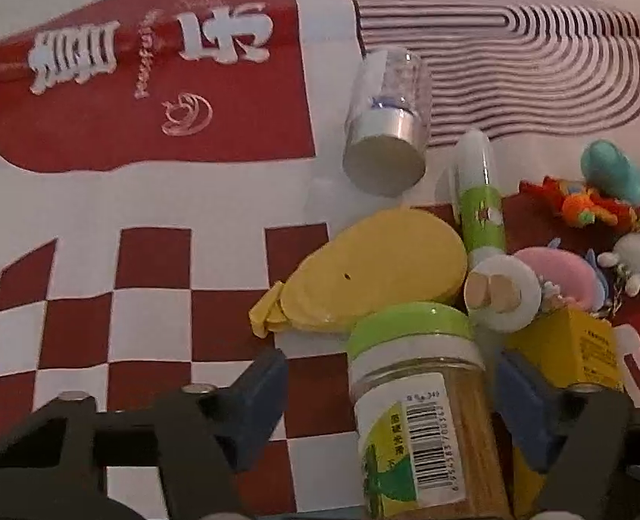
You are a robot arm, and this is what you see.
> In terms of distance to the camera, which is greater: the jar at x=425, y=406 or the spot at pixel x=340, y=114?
the spot at pixel x=340, y=114
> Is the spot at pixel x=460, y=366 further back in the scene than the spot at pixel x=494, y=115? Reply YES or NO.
NO
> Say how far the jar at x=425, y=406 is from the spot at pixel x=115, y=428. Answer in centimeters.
approx. 9.8cm
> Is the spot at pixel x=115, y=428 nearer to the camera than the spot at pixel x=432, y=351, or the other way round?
the spot at pixel x=115, y=428
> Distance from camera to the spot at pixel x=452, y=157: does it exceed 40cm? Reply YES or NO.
NO
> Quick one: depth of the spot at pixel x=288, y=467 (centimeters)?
approx. 19.1cm
